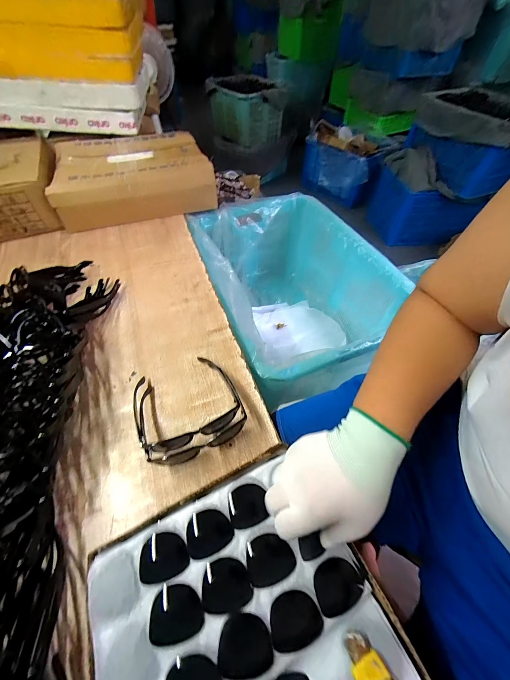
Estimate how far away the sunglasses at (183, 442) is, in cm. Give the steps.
Edge pixels: (136, 430), (238, 393)
Actual size ≈ 17.6 cm
Size in the image = √((238 - 136)² + (430 - 393)²) = 109 px
Focal length ≈ 270 px
Depth = focal length × actual size / size in the image = 270 × 17.6 / 109 = 43.6 cm
